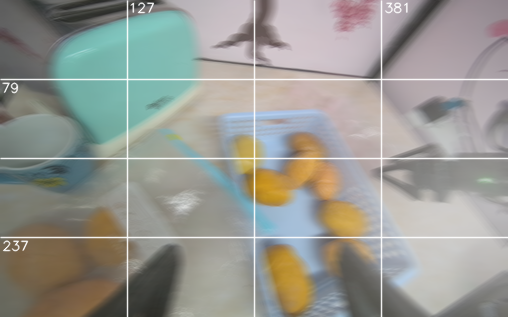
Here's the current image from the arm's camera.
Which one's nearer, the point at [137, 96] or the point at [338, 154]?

the point at [137, 96]

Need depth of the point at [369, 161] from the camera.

approximately 51.3 cm

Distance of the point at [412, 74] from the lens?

approximately 73.0 cm

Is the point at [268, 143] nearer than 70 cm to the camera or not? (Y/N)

Y

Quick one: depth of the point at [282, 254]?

approximately 27.5 cm

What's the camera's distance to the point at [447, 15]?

approximately 61.9 cm

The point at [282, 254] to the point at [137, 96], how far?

approximately 33.6 cm

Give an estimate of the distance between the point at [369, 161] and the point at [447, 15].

approximately 61.2 cm

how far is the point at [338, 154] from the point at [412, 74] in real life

approximately 65.2 cm

